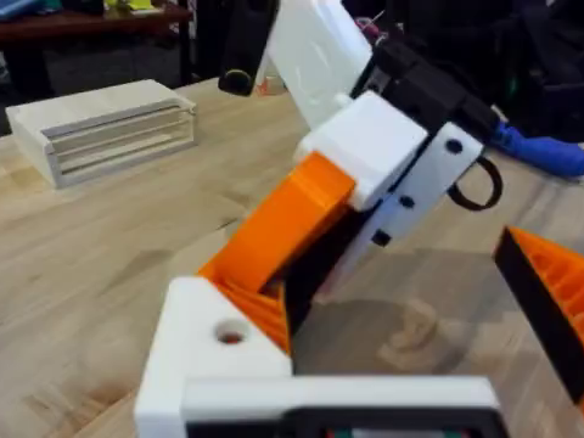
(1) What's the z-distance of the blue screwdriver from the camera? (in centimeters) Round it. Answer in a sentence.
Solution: The camera is 60 centimetres from the blue screwdriver.
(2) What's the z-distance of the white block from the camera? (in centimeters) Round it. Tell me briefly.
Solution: 51 centimetres.
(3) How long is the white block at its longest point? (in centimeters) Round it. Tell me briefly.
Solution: Roughly 20 centimetres.
